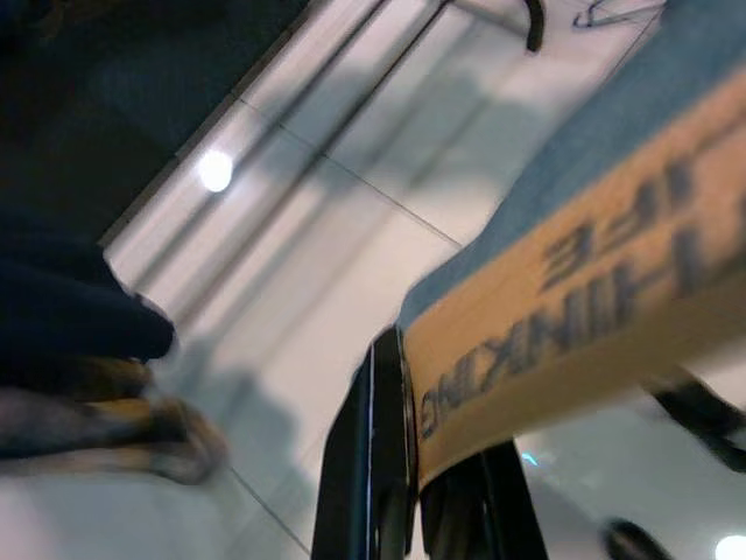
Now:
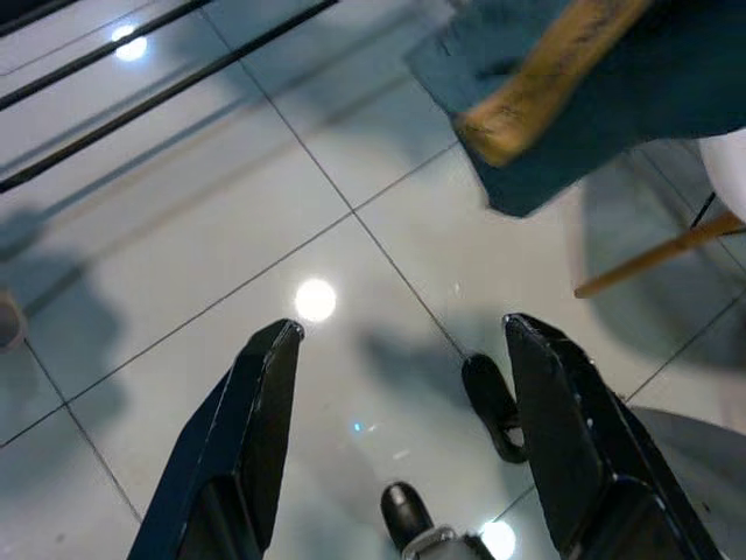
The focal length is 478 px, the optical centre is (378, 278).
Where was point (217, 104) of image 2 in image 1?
[316, 199]
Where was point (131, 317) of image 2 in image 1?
[299, 412]
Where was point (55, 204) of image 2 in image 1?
[213, 331]
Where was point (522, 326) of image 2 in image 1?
on the gripper
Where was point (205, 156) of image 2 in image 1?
[320, 248]
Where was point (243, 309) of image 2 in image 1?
hidden
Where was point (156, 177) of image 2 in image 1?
[285, 281]
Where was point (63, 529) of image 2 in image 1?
out of view
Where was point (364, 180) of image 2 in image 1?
[469, 220]
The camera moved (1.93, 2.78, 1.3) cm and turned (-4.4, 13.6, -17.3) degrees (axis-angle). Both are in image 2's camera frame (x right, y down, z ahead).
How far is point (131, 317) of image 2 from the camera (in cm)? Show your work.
In image 1: (299, 412)
Lens distortion: small
With the camera's turn undone = (299, 412) rotated by (4.4, -13.6, 17.3) degrees = (145, 334)
Disparity in y = 334 - 317 = 17 px
Pixels from centre = 334 - 278 = 56 px
Depth = (focal length · move down - pixels from centre · move ahead) / disparity = (478 · 2.78 - 56 · 1.3) / 17 = (1328.84 - 72.8) / 17 = 1256.04 / 17 = 73.9 cm
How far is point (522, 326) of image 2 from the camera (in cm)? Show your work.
In image 1: it moves with the camera, so can't triangulate
Estimated depth ≈ 10.5 cm
